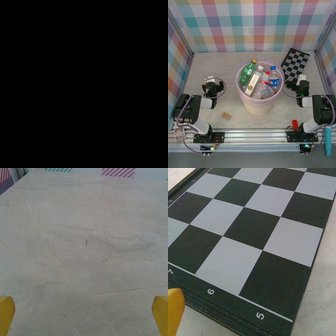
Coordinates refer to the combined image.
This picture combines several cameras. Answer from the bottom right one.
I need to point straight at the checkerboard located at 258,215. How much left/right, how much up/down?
0.8 centimetres to the left, 1.5 centimetres up.
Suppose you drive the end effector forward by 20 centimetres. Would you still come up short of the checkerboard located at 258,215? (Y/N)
N.
